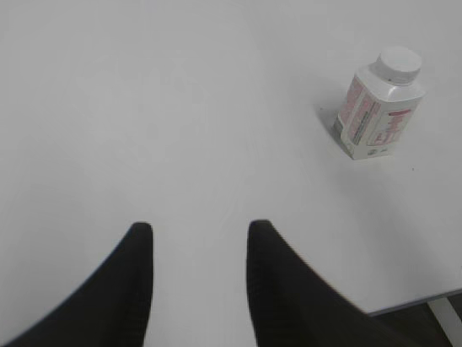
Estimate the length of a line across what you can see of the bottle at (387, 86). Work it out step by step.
Physical size ~ 10.5 cm
Edges: (349, 154), (409, 50)
Size in the image = sqrt((409 - 349)**2 + (154 - 50)**2) = 120 px
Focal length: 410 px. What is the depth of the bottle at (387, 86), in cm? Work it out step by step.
Depth = focal length * physical size / size in the image = 410 * 10.5 / 120 = 35.9 cm
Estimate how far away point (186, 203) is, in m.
0.351
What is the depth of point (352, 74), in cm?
48.2
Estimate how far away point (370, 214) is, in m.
0.355
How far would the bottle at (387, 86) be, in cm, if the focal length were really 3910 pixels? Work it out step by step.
Depth = focal length * physical size / size in the image = 3910 * 10.5 / 120 = 342.1 cm
